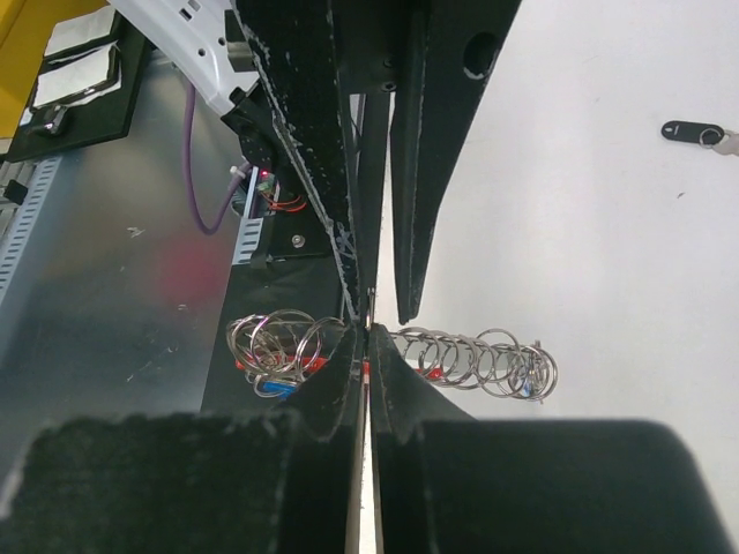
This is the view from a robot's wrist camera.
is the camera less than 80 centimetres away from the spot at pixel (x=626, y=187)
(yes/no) Yes.
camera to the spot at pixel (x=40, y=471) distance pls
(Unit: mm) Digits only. 31
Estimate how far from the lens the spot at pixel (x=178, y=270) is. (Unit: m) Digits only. 0.509
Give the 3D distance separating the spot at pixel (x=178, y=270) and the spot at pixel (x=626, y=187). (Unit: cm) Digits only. 46.8
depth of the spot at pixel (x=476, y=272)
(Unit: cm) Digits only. 41.4
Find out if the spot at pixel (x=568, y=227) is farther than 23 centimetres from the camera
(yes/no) Yes.
